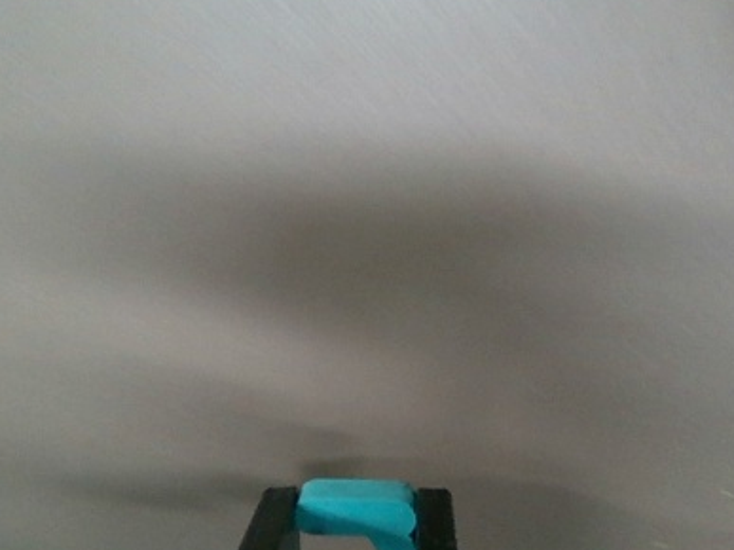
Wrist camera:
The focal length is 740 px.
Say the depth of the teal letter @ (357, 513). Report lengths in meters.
around 0.151m
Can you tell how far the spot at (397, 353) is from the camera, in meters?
around 0.172m
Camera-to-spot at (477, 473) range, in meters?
around 0.179m
